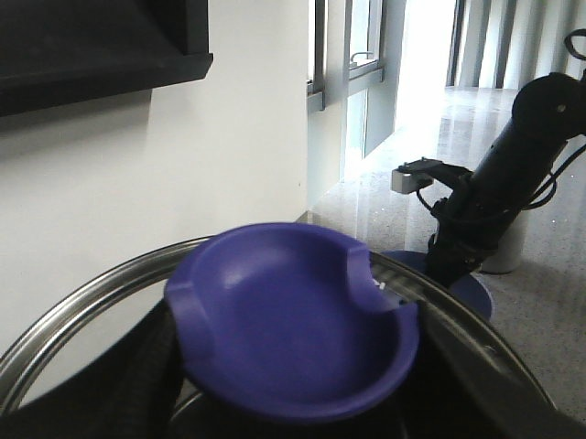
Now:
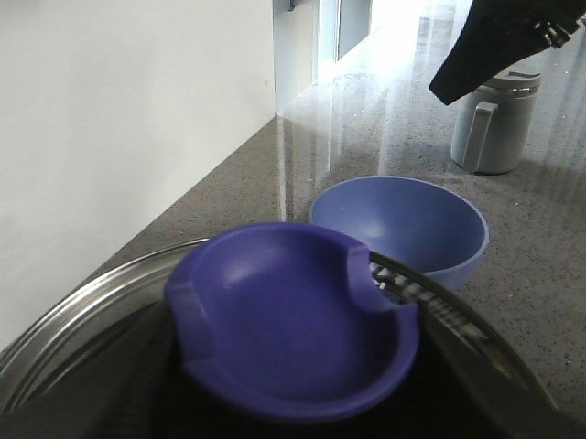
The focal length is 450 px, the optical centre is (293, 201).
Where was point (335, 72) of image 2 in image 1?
[360, 170]
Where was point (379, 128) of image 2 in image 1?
[396, 225]
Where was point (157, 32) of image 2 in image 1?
[218, 156]
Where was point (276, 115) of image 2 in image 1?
[306, 210]
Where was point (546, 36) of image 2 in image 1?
moved
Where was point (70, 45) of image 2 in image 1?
[159, 173]
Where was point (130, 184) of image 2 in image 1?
hidden
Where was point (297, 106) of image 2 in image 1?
[325, 202]
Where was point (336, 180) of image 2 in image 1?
hidden
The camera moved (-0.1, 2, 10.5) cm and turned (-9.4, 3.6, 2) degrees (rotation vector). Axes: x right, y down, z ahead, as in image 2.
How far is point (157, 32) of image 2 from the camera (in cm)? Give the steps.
Same point in image 1: (218, 156)
Lens distortion: small
Corrected for the turn = (218, 156) rotated by (9.4, -3.6, -2) degrees = (183, 82)
Shift in y = 82 - 32 = 50 px
Pixels from centre = 82 - 201 = -119 px
Depth = (focal length * move down - pixels from centre * move ahead) / shift = (450 * 2 - (-119) * 10.5) / 50 = (900 - (-1249.5)) / 50 = 2149.5 / 50 = 43.0 cm
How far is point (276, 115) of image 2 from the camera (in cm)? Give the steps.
Same point in image 1: (306, 210)
Lens distortion: small
Corrected for the turn = (306, 210) rotated by (9.4, -3.6, -2) degrees = (277, 136)
Shift in y = 136 - 115 = 21 px
Pixels from centre = 136 - 201 = -65 px
Depth = (focal length * move down - pixels from centre * move ahead) / shift = (450 * 2 - (-65) * 10.5) / 21 = (900 - (-682.5)) / 21 = 1582.5 / 21 = 75.4 cm
